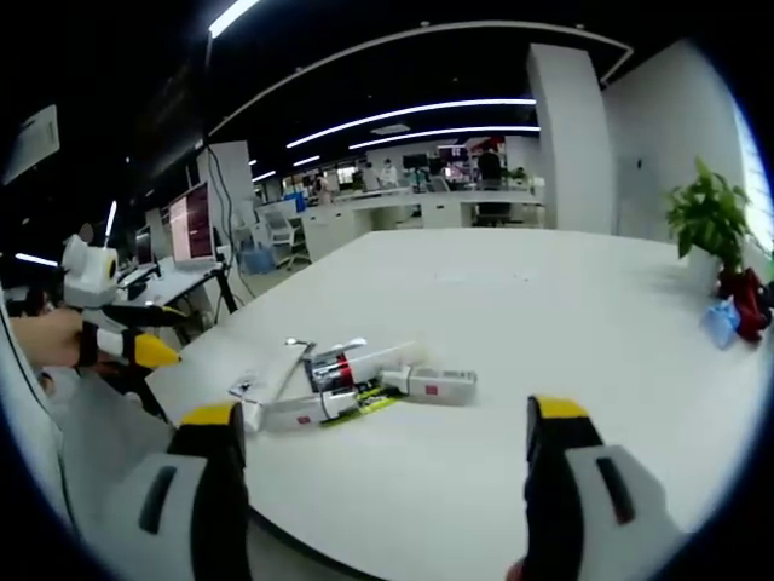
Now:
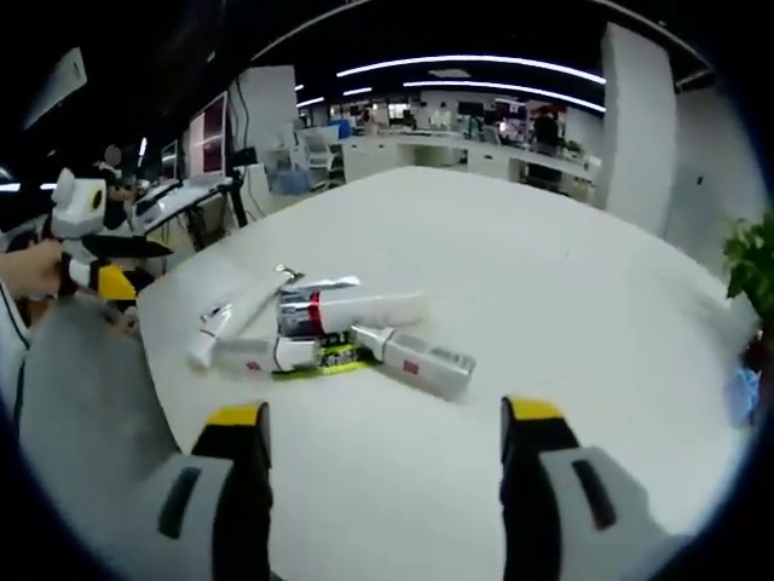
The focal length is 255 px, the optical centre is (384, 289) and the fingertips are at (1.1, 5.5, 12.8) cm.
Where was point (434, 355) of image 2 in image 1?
[446, 376]
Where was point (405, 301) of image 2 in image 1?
[412, 347]
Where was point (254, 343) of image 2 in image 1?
[294, 402]
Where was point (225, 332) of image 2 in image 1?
[265, 398]
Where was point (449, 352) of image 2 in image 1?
[456, 372]
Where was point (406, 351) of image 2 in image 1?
[426, 379]
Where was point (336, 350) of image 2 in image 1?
[368, 394]
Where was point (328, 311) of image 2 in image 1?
[355, 366]
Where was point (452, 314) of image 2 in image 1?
[448, 348]
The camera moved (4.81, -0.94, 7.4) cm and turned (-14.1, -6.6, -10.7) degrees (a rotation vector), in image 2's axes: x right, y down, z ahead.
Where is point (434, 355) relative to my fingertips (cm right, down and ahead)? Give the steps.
Match in image 1: (446, 376)
Lens distortion: too large to triangulate
Depth ~ 21.4 cm
Right of the camera ~ 4.3 cm
Down from the camera ~ 5.8 cm
From the fingertips = (right, down, depth) - fingertips = (4.3, 5.8, 21.4) - (1.1, 5.5, 12.8) = (3.2, 0.3, 8.6) cm
Between the fingers? no
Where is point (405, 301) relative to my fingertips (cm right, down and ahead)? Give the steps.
Match in image 1: (412, 347)
Lens distortion: small
Without the rotation = (412, 347) rotated by (14.1, 6.6, 10.7) degrees = (436, 291)
Disparity in x = 436 - 405 = 31 px
Pixels from centre = 436 - 384 = 52 px
Depth = (focal length * move right - pixels from centre * move ahead) / disparity = (255 * 4.81 - 52 * 7.4) / 31 = (1226.55 - 384.8) / 31 = 841.75 / 31 = 27.2 cm
Right of the camera = (x - centre x) * depth / focal length = (405 - 384) * 27.2 / 255 = 2.2 cm
Down from the camera = (y - centre y) * depth / focal length = (301 - 289) * 27.2 / 255 = 1.3 cm
From the fingertips = (right, down, depth) - fingertips = (2.2, 1.3, 27.2) - (1.1, 5.5, 12.8) = (1.1, -4.2, 14.4) cm
Between the fingers? no
